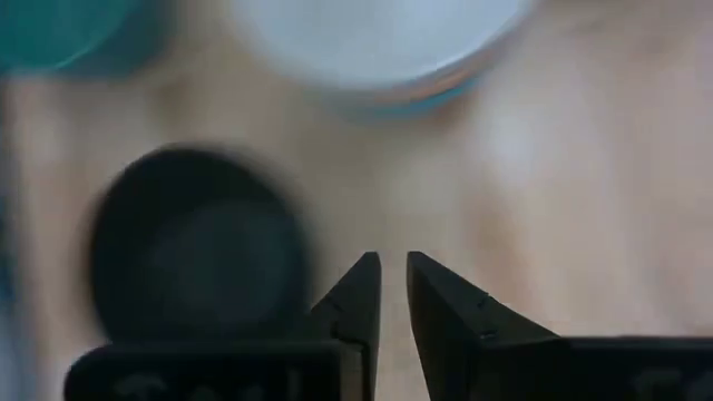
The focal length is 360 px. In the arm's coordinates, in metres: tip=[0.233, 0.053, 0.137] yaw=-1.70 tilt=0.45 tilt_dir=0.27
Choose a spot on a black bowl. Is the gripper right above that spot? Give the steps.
Black bowl: pixel (198, 266)
Going straight down, the gripper lands at: (411, 238)
Offset right in the picture: about -0.154 m
Offset up in the picture: about -0.021 m
Picture right, in the arm's axes = (cos(yaw), sin(yaw)) = (cos(-1.70), sin(-1.70)) = (-0.129, -0.992)
Picture up, in the arm's axes = (-sin(yaw), cos(yaw)) = (0.992, -0.129)
Move = offset right * picture right + offset up * picture up = -0.154 * (-0.129, -0.992) + (-0.021) * (0.992, -0.129) = (-0.001, 0.155) m
Goal = tip + move = (0.233, 0.053) + (-0.001, 0.155) = (0.232, 0.208) m
Length of the move = sqrt((-0.001)^2 + 0.155^2) = 0.155 m
Lined up (within 0.02 m)? 0.155 >= 0.02, so no
